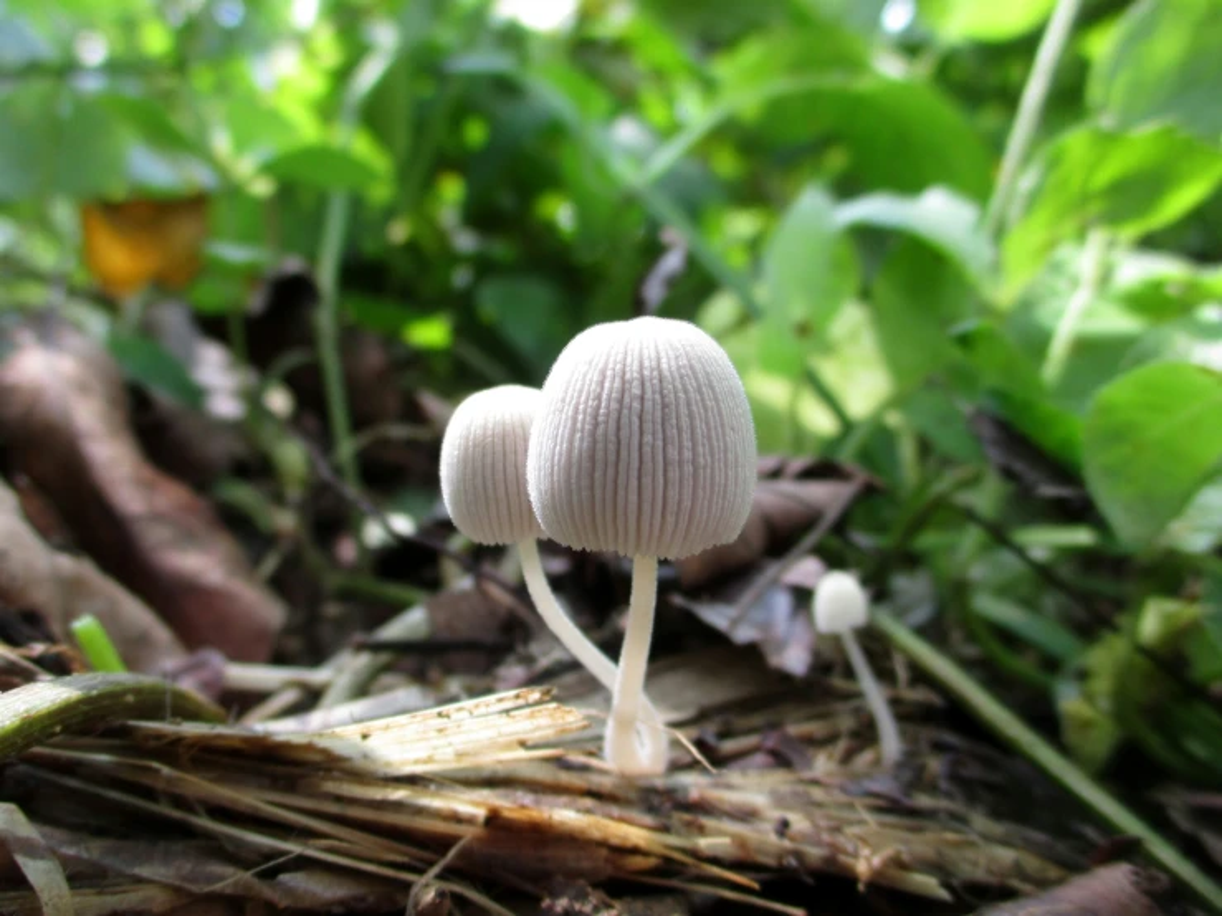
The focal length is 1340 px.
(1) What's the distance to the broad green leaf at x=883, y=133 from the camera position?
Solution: That's 187mm.
